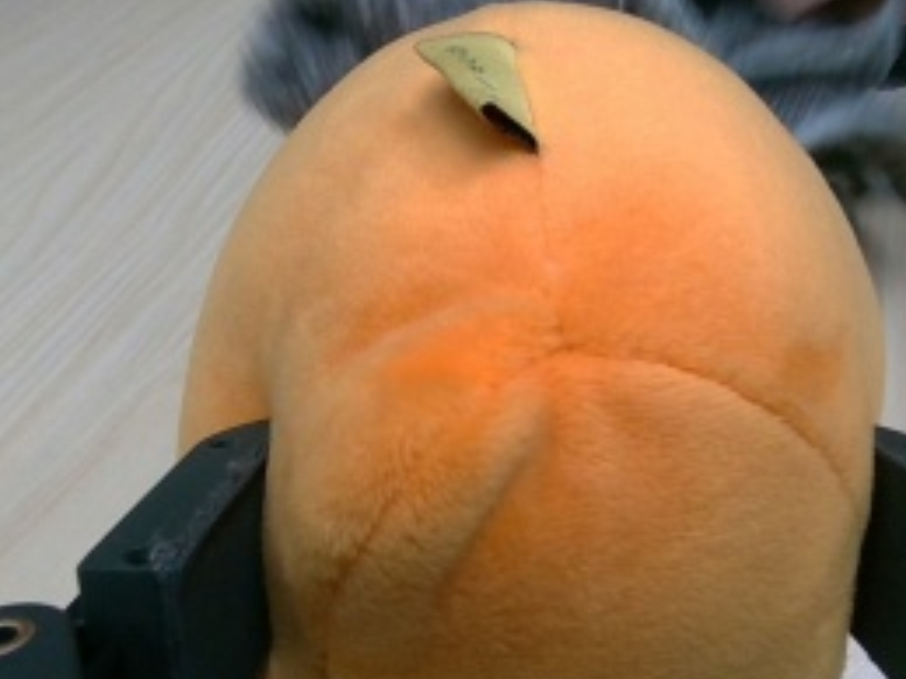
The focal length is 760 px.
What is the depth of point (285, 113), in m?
0.16
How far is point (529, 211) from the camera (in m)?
0.07
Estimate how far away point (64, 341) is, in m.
0.24
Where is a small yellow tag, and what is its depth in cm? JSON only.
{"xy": [470, 57], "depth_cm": 7.3}
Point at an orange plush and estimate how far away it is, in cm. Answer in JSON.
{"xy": [543, 337], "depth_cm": 6.4}
